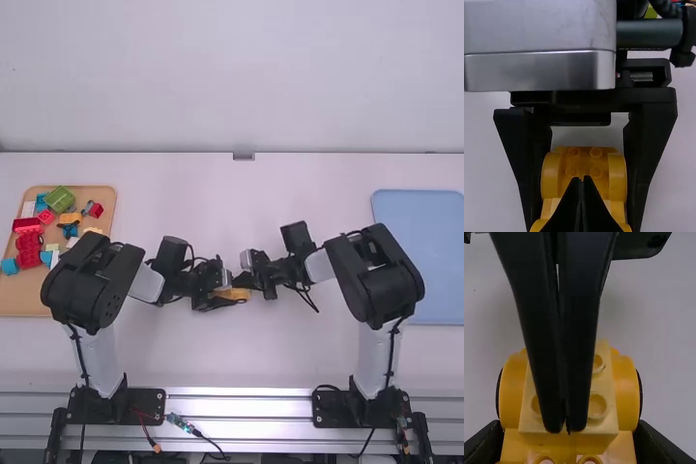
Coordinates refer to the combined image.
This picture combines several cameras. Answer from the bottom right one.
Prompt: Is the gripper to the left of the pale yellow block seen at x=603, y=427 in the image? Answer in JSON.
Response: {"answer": true}

